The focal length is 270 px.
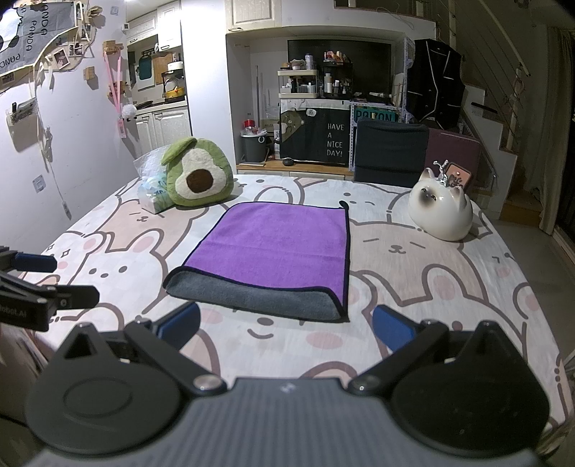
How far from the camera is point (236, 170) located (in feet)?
7.934

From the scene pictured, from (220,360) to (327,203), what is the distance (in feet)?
1.513

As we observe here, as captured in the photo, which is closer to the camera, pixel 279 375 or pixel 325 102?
pixel 279 375

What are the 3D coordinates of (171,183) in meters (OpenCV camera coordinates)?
(-0.296, -0.156, 0.629)

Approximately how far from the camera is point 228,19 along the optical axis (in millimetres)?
1559

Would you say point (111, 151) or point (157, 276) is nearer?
point (157, 276)

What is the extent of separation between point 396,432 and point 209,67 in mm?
2496

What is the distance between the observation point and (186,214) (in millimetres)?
637

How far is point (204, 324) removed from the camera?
0.364m

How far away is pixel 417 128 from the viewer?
1.135m

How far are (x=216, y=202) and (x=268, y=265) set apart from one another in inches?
12.12

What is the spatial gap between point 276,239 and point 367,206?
0.260m

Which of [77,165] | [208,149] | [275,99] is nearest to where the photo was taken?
[208,149]

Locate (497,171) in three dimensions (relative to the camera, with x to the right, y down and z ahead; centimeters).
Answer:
(188.1, -65.5, 177.6)

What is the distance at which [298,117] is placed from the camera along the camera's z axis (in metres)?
2.111

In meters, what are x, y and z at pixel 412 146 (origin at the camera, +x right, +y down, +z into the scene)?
(0.638, -0.498, 1.189)

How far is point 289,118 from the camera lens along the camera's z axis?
213.7cm

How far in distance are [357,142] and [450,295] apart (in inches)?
40.71

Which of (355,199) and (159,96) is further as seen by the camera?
(159,96)

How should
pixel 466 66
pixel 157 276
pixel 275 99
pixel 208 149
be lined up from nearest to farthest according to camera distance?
pixel 157 276
pixel 208 149
pixel 466 66
pixel 275 99

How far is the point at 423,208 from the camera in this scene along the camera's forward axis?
0.530 m

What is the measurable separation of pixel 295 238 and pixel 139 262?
32.4 cm

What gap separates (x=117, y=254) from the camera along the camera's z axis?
50.9 cm
